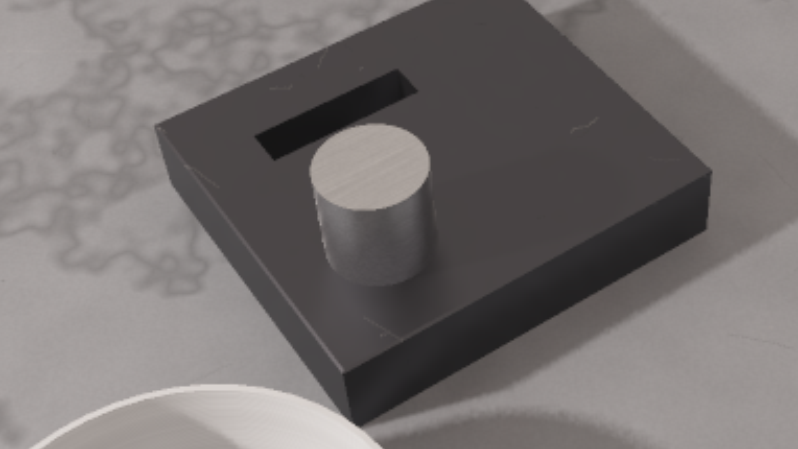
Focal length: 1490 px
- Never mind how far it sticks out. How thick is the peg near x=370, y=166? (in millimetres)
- about 20mm
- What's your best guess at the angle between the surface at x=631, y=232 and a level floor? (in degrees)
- about 90°
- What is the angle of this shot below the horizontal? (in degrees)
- about 48°
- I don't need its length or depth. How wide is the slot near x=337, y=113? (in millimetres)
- about 8mm
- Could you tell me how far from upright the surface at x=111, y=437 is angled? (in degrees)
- about 1°
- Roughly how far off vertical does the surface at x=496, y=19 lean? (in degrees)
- about 90°
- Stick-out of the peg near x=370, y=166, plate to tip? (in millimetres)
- about 20mm
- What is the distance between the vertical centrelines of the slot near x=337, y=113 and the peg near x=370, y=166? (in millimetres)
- about 35mm
